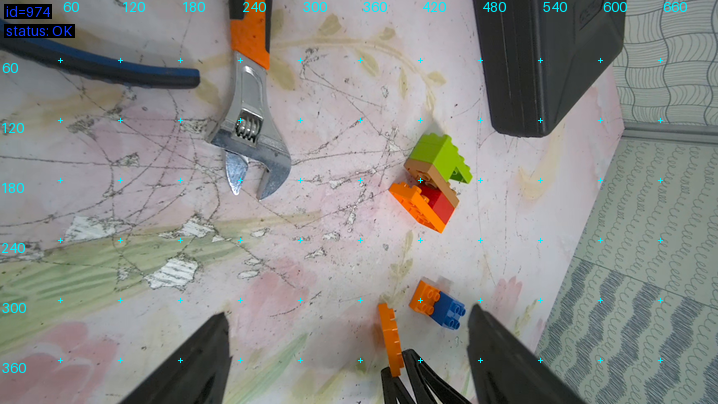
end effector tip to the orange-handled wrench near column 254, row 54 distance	15.2 cm
